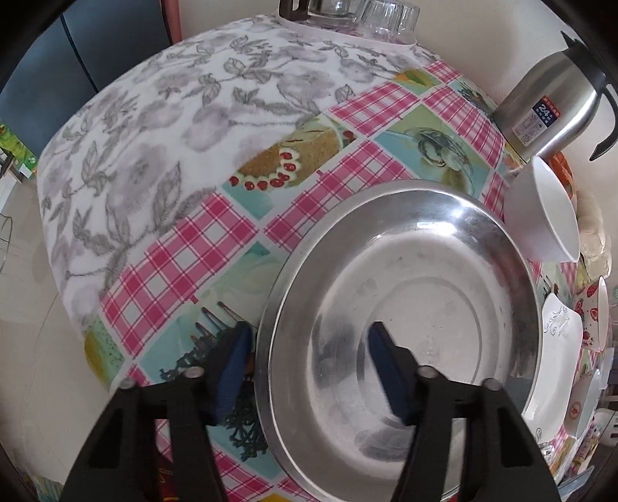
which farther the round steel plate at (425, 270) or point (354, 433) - The round steel plate at (425, 270)
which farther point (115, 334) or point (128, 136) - Point (128, 136)
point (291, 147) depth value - 172 mm
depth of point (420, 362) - 143 mm
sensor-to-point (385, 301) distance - 150 mm
